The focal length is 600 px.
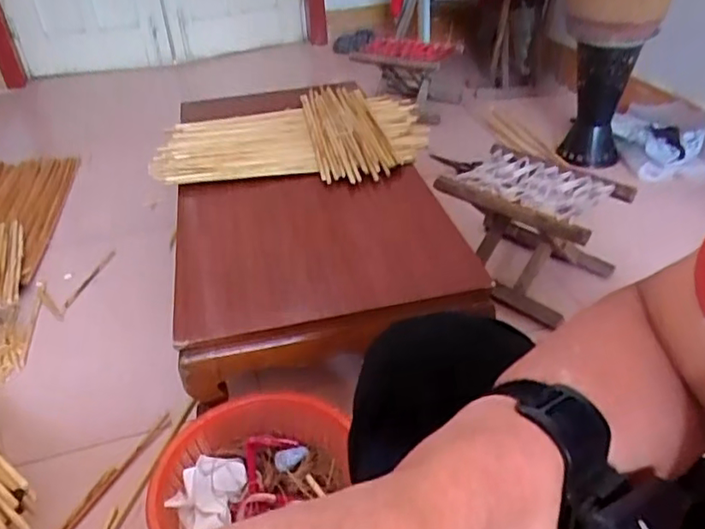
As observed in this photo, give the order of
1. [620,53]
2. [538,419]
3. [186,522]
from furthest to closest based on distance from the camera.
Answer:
[620,53]
[186,522]
[538,419]

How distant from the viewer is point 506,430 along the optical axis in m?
0.25

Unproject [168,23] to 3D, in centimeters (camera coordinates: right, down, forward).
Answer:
(-71.5, -93.4, 232.7)

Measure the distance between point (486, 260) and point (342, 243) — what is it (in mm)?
273

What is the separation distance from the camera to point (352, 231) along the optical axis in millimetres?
1081

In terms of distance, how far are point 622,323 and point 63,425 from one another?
100.2cm

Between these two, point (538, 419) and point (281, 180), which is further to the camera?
point (281, 180)

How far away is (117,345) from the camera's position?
115.1 centimetres

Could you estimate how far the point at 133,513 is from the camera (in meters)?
0.79

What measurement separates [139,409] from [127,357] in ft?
0.34

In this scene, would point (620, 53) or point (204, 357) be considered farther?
point (620, 53)

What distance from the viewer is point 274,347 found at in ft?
2.70

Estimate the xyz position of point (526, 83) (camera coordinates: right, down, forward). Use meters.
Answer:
(0.578, -0.600, 1.990)

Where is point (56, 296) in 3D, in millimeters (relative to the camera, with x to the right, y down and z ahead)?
(-614, 66, 1243)

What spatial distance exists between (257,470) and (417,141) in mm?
747

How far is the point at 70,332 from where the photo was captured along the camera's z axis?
3.666ft

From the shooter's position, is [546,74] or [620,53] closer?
[620,53]

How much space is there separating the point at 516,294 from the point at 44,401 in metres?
0.84

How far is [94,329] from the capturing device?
45.02 inches

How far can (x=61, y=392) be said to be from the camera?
3.479 feet

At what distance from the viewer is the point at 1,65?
2289 millimetres

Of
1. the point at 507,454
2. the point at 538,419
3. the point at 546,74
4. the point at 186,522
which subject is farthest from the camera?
the point at 546,74

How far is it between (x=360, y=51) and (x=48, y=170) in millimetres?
993
